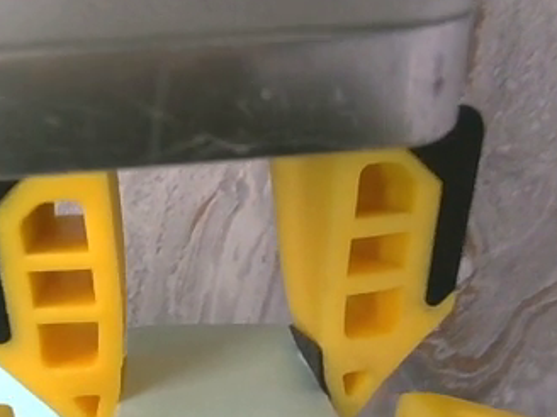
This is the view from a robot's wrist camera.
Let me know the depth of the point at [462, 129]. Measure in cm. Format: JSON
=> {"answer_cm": 11.4}
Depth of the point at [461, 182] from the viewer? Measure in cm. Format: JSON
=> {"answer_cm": 11.8}
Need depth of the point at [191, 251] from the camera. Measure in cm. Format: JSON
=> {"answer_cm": 29.1}
